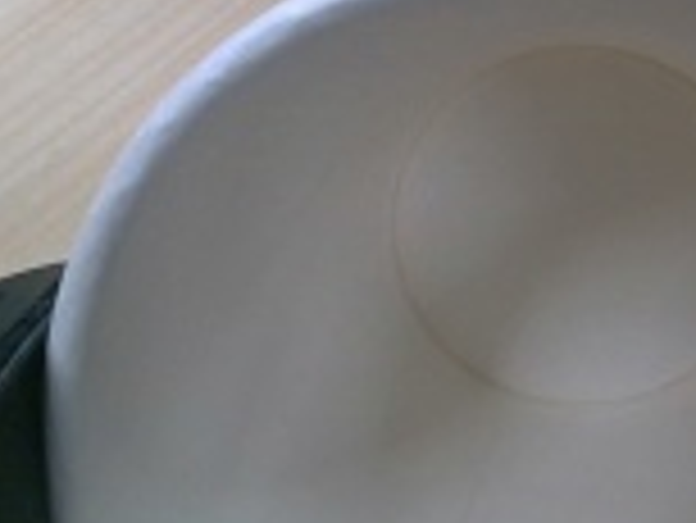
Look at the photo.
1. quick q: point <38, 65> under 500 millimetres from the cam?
yes
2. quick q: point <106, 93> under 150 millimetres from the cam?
no
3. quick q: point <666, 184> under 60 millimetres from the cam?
no
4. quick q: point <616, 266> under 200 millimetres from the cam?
yes
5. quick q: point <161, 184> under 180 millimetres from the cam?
yes
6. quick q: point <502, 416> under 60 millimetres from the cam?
no
